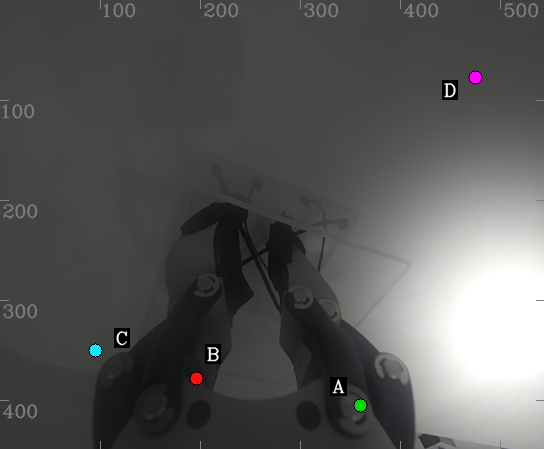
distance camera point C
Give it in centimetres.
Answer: 16.9 cm
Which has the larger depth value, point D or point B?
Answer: point D
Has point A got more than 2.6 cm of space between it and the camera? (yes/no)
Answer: yes
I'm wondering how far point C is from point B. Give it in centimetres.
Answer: 15.0 cm
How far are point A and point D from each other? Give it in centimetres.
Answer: 13.9 cm
